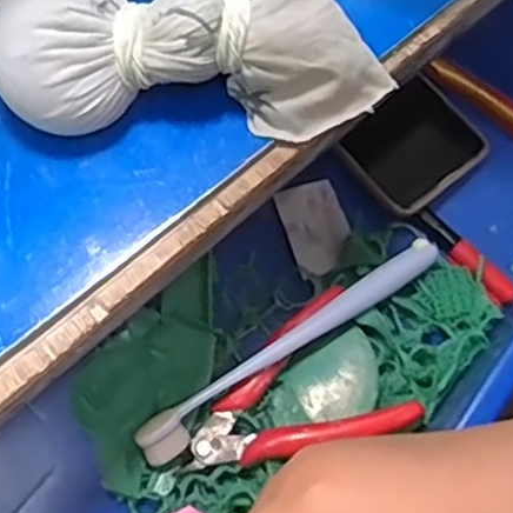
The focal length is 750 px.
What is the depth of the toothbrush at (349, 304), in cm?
39.1
